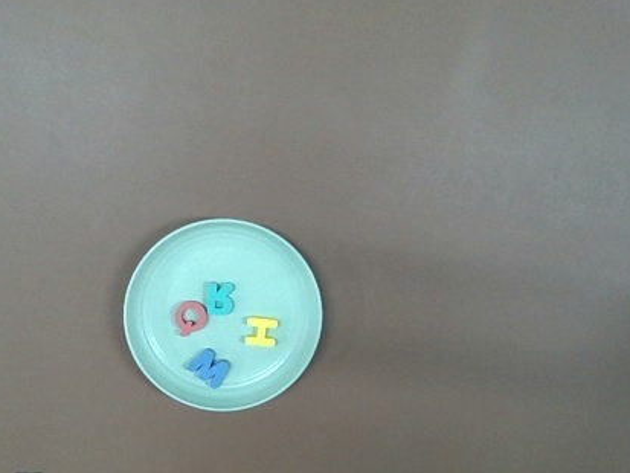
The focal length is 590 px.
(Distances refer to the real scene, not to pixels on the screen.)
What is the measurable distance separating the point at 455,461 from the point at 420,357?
13.4 cm

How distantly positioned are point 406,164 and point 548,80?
6.60 inches

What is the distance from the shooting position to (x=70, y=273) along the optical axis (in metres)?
0.58

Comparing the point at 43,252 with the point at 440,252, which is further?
the point at 440,252

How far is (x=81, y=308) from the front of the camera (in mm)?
589

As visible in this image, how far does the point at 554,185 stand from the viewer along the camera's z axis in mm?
656

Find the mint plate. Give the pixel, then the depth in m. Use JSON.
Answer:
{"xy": [223, 257], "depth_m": 0.602}

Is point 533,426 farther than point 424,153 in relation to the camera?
Yes

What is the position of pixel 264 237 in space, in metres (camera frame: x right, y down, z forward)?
(-0.051, 0.001, 0.592)

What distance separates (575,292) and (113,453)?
53.8cm

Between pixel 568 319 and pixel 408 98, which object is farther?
pixel 568 319

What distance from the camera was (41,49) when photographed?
0.56 meters

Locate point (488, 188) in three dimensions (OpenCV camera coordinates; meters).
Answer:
(0.180, -0.049, 0.645)

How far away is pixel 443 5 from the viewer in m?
0.61

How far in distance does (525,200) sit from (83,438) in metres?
0.54

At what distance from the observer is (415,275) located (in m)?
0.64

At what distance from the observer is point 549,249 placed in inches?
26.15

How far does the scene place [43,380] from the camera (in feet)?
1.94
